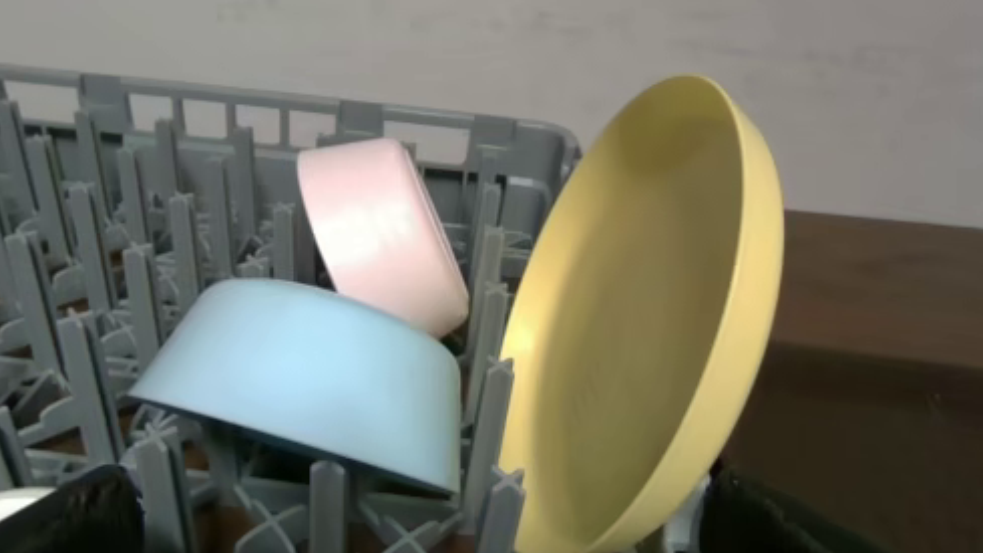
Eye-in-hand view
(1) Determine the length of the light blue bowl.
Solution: 9.7 centimeters
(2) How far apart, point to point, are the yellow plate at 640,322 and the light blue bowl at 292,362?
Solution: 14.1 centimeters
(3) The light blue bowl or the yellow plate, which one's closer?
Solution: the light blue bowl
